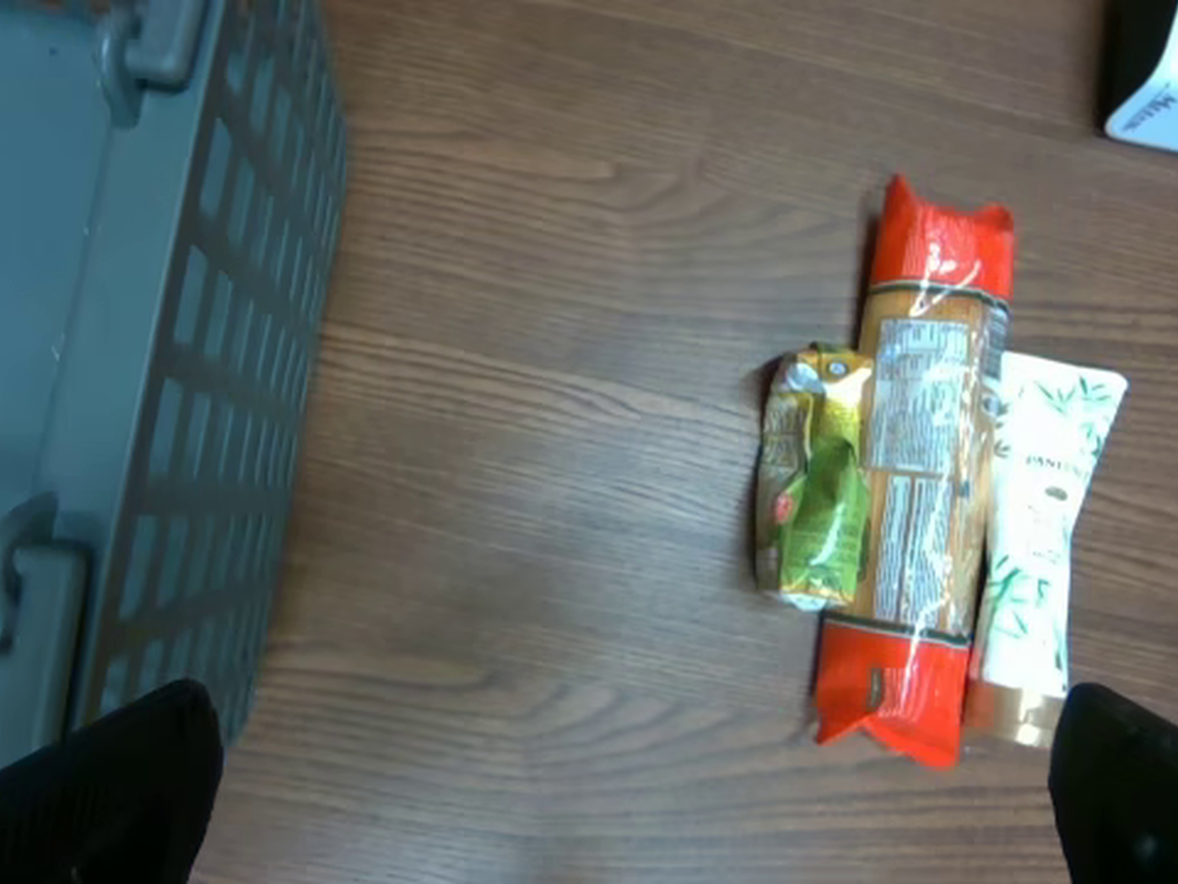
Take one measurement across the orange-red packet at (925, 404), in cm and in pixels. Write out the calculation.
Actual size ≈ 28.1 cm
Opposite edges: (883, 742), (950, 211)
Size in the image = √((950 - 883)² + (742 - 211)²) = 535 px
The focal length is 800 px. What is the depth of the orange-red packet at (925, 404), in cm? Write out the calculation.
Depth = focal length · actual size / size in the image = 800 · 28.1 / 535 = 42.0 cm
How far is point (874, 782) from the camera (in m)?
0.436
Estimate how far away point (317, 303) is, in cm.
38.0
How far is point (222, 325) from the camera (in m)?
0.232
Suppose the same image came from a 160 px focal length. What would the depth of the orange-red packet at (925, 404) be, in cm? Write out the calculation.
Depth = focal length · actual size / size in the image = 160 · 28.1 / 535 = 8.4 cm
